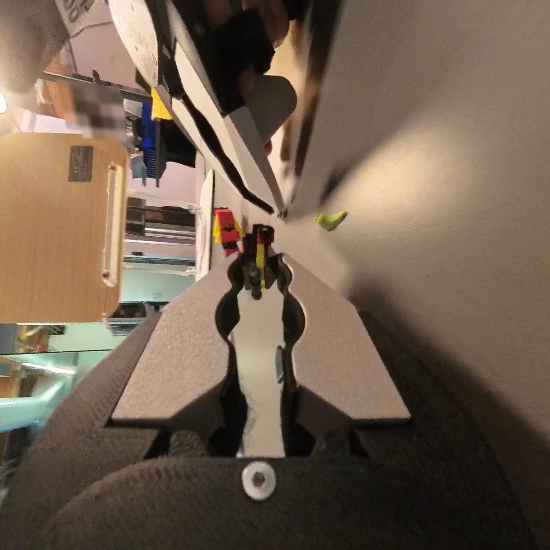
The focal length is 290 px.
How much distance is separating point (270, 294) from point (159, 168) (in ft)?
8.492

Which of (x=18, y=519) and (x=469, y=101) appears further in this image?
(x=469, y=101)

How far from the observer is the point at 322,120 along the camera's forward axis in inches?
6.55

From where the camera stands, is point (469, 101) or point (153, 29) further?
point (153, 29)

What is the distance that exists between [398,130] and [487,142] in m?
0.037

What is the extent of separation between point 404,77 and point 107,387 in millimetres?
142

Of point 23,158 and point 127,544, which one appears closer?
point 127,544

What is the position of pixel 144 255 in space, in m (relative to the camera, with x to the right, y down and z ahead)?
(-1.912, -0.266, 4.084)

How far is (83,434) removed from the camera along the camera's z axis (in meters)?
0.057

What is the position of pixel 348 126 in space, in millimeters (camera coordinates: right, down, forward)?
(35, -71, 143)

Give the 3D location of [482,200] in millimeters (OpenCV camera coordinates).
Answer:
(57, -20, 83)

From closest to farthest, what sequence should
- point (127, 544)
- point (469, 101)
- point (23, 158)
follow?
point (127, 544) < point (469, 101) < point (23, 158)

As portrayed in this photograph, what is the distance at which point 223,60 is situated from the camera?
152 millimetres

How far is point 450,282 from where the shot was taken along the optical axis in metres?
0.089

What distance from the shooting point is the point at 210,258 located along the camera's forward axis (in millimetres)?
499

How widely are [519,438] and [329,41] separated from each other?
0.644 ft

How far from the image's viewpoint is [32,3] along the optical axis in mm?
135

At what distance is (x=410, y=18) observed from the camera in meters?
0.112

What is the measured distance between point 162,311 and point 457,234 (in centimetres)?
9.5

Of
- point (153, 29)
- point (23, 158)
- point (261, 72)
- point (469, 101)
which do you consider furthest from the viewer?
point (23, 158)

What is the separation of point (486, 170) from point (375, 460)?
80 millimetres

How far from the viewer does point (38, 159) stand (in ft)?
1.638

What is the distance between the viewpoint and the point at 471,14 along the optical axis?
0.297 feet
